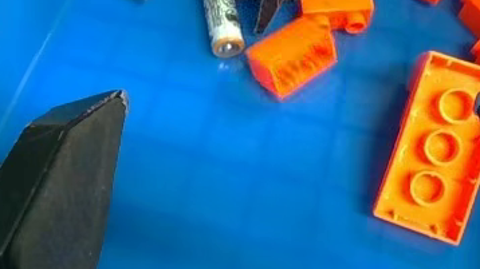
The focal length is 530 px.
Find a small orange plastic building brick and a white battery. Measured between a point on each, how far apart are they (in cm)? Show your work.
Small orange plastic building brick: at (440, 155), depth ≈ 17.9 cm
White battery: at (220, 2), depth ≈ 21.9 cm
Offset in the image plane ≈ 9.7 cm
Depth offset = 21.9 - 17.9 = 4.0 cm
Straight-line distance = sqrt(offset in the image plane^2 + depth offset^2) = sqrt(9.7^2 + 4.0^2) = 10.5 cm
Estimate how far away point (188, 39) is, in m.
0.222
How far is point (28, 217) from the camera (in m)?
0.063
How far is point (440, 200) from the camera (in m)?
0.174
